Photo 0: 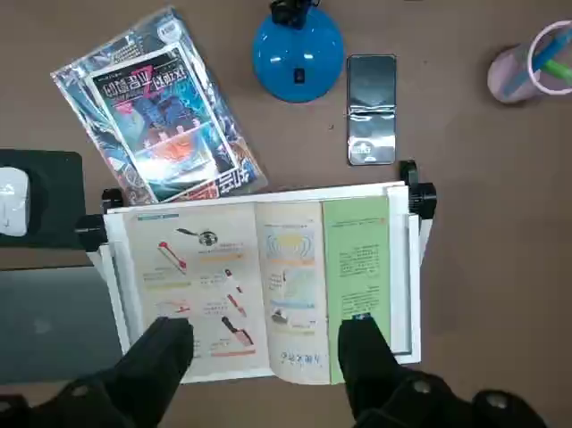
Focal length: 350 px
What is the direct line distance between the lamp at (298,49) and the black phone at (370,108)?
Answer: 14.3cm
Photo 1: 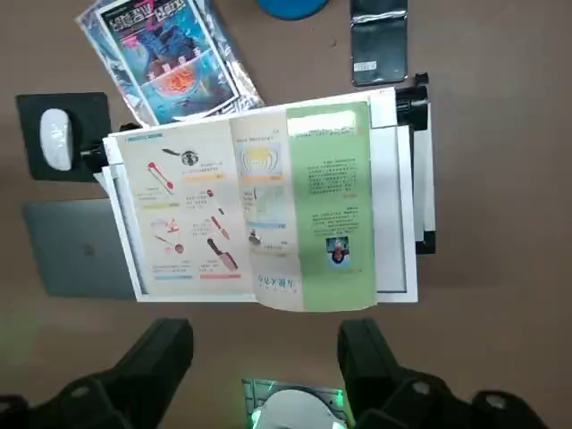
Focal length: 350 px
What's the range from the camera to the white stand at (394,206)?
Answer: 41.8cm
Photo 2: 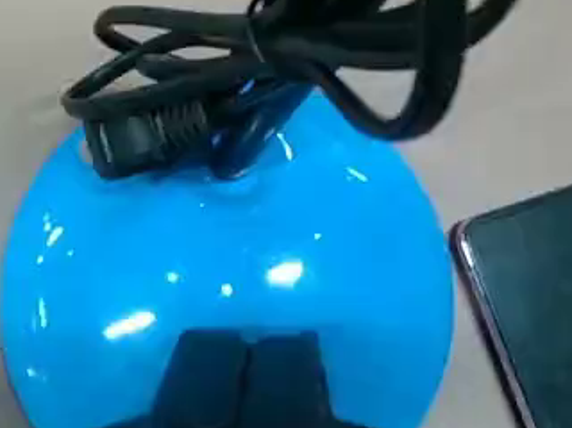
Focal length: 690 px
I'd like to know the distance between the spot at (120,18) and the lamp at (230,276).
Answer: 9.0cm
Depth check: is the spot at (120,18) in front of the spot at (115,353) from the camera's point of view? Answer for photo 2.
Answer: Yes
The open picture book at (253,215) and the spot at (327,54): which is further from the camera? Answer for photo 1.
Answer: The spot at (327,54)
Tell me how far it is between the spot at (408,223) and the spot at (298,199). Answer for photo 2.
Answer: 3.8cm
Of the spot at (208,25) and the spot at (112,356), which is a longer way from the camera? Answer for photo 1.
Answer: The spot at (112,356)
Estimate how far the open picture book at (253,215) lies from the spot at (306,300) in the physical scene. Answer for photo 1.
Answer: 12.1cm
